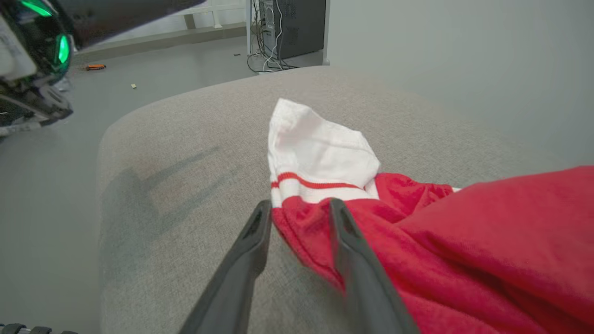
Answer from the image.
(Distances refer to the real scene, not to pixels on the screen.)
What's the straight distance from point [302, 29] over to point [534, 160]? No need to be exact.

186 cm

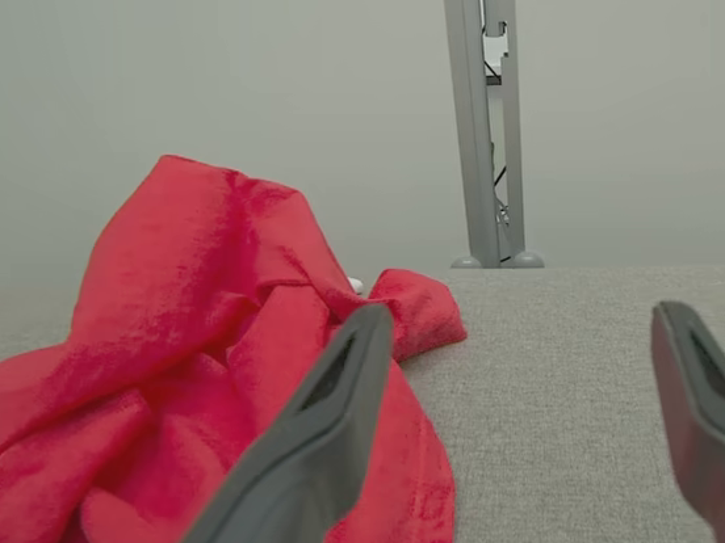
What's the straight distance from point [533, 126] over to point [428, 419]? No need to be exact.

47 cm

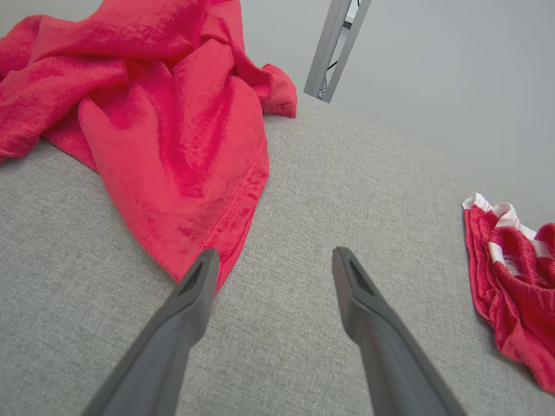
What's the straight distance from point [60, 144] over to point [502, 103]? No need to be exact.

71 cm

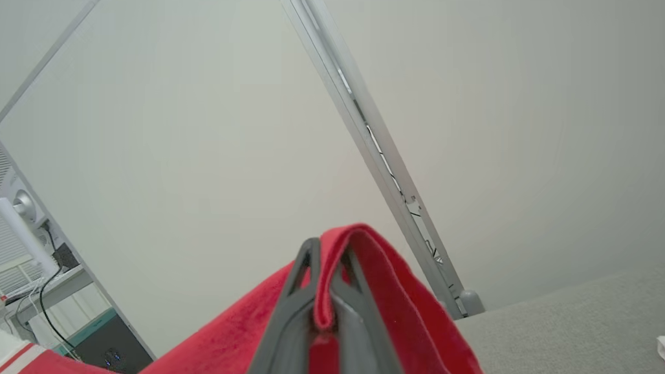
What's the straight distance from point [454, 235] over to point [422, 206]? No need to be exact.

10 cm

